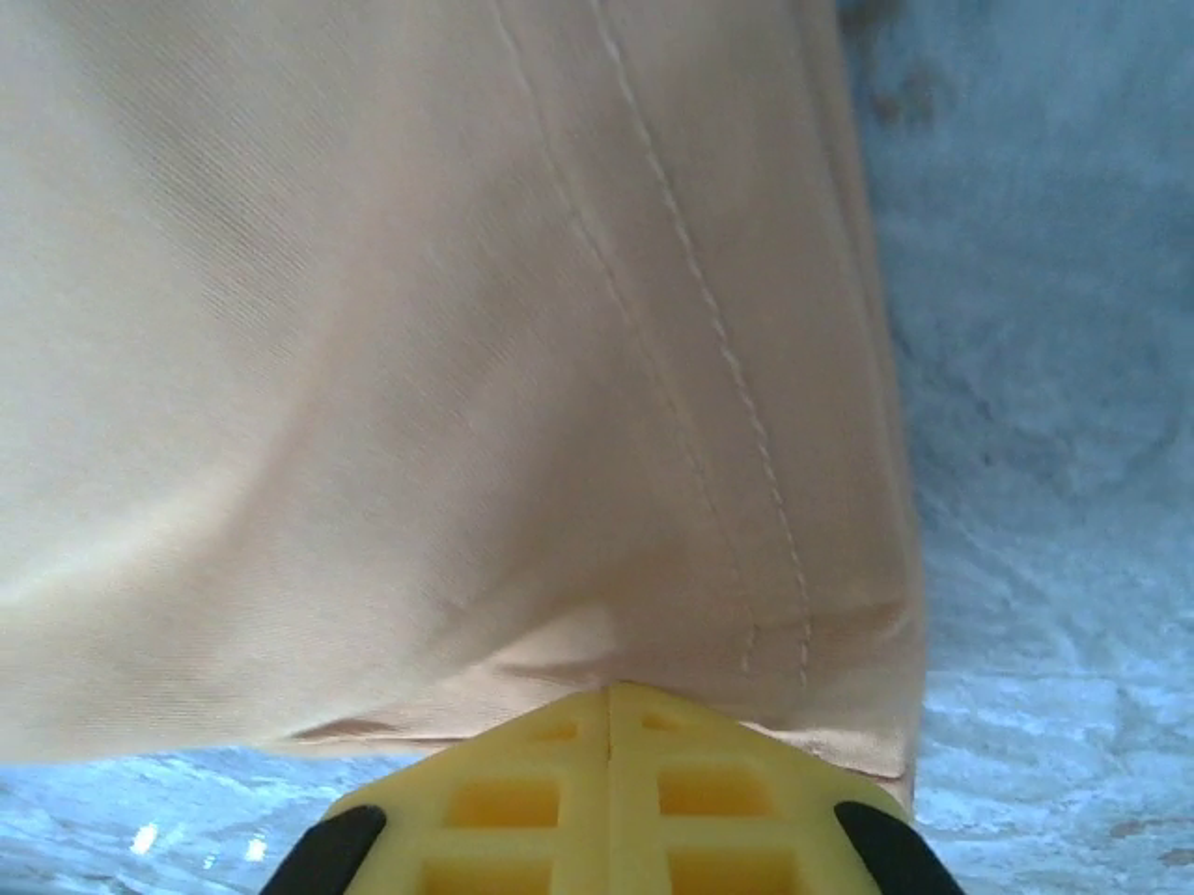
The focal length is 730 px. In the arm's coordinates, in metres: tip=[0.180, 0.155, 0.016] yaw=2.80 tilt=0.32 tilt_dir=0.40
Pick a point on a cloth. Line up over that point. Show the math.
Cloth: at (450, 383)
Spot straight below the gripper: (619, 677)
Offset right in the picture: about -0.017 m
Offset up in the picture: about 0.047 m
Picture right, in the arm's axes = (cos(yaw), sin(yaw)) = (cos(2.80), sin(2.80)) = (-0.942, 0.335)
Picture up, in the arm's axes = (-sin(yaw), cos(yaw)) = (-0.335, -0.942)
Move = offset right * picture right + offset up * picture up = -0.017 * (-0.942, 0.335) + 0.047 * (-0.335, -0.942) = (0.000, -0.050) m
Target = tip + move = (0.180, 0.155) + (0.000, -0.050) = (0.180, 0.105) m
Distance to move = sqrt(0.000^2 + (-0.050)^2) = 0.050 m
Lined up already (within 0.02 m)? 0.050 >= 0.02, so no
